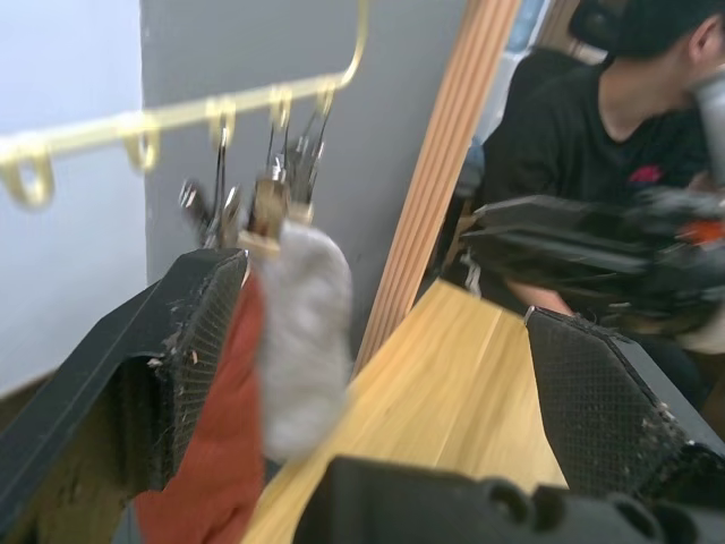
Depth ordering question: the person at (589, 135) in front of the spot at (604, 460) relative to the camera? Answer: no
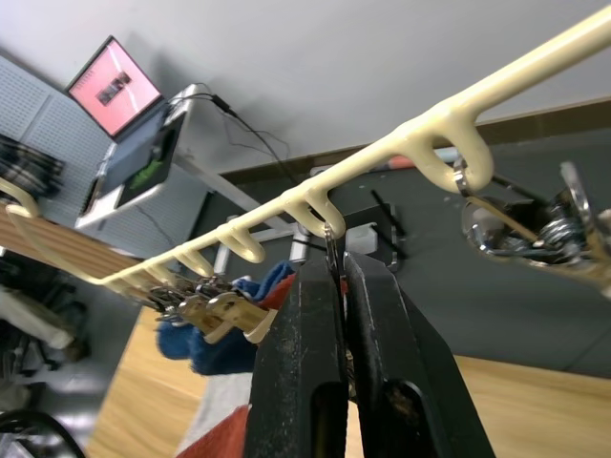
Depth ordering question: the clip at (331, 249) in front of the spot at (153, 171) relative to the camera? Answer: yes
